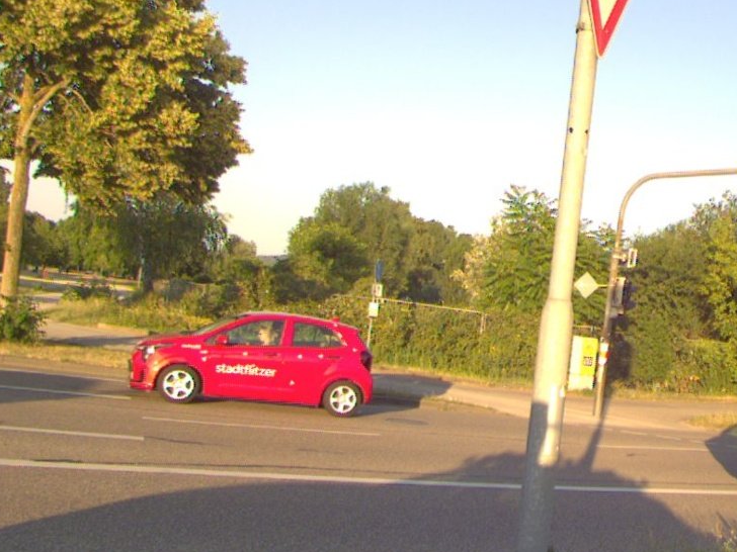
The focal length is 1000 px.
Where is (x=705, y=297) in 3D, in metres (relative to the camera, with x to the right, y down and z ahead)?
(12.69, 0.73, 36.36)

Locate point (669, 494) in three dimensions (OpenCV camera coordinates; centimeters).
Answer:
(333, 235, 1064)

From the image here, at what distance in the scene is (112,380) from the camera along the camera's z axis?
1885 cm

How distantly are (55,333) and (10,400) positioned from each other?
13.3m

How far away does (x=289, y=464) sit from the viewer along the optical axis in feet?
34.3

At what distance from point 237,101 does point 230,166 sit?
2253 millimetres

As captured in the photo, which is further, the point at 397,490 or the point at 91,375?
the point at 91,375

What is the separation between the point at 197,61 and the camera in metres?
21.2

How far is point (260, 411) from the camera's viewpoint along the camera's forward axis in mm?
15753

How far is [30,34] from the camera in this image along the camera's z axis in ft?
67.4

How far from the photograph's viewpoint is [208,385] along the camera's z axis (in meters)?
15.5

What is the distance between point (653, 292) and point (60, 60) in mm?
18842

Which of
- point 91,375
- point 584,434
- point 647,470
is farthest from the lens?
point 91,375

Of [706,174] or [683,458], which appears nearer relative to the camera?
[683,458]

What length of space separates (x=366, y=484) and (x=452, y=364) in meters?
21.1

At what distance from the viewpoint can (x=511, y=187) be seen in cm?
3289

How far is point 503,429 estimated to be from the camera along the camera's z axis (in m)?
17.2

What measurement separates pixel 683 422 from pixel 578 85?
19.8 meters

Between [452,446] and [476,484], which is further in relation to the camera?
[452,446]

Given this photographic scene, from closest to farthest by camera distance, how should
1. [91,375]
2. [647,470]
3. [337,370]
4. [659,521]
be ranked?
[659,521] < [647,470] < [337,370] < [91,375]

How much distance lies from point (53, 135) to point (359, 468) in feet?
44.7

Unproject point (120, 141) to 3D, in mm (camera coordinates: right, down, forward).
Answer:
(-4742, -2553, 21738)

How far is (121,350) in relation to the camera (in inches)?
968
